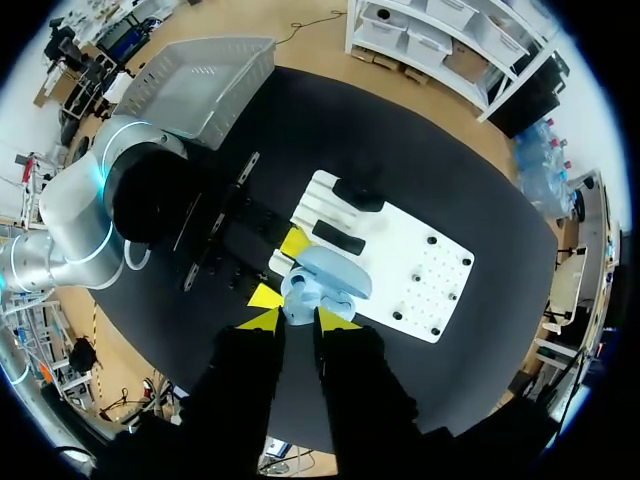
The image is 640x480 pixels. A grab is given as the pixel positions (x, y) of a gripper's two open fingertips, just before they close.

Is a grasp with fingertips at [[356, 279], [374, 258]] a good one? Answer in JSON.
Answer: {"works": false, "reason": "misses"}

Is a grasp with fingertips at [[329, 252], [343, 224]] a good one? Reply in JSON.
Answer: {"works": true}

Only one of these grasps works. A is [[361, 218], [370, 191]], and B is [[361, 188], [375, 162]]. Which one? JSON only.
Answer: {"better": "A", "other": "misses"}

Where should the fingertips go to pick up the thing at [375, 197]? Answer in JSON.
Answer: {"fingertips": [[348, 215], [362, 184]]}

